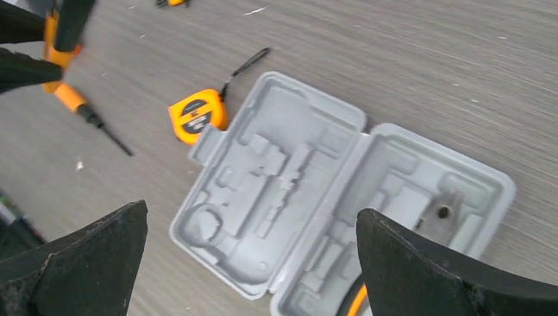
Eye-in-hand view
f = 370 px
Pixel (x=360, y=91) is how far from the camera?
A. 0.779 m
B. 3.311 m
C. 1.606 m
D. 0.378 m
D. 0.378 m
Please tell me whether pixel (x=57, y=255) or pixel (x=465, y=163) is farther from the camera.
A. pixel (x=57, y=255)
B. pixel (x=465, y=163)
B. pixel (x=465, y=163)
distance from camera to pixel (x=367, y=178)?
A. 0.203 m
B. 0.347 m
B. 0.347 m
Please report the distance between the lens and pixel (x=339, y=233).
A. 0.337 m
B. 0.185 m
A. 0.337 m
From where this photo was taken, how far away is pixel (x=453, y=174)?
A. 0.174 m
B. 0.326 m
B. 0.326 m
